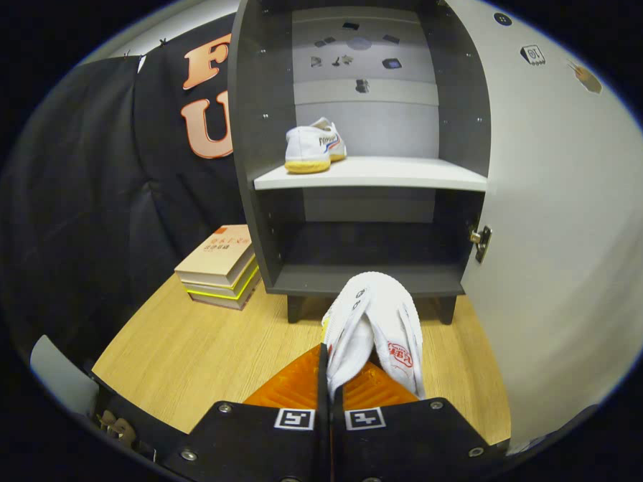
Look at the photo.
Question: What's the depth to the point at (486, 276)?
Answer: 25.9cm

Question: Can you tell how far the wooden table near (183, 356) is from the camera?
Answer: 36.2cm

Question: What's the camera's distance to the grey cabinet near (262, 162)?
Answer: 34.2cm

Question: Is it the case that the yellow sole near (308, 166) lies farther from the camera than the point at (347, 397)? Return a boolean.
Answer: true

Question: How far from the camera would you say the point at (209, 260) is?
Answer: 50.2cm

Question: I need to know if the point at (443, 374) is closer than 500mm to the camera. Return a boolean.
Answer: true

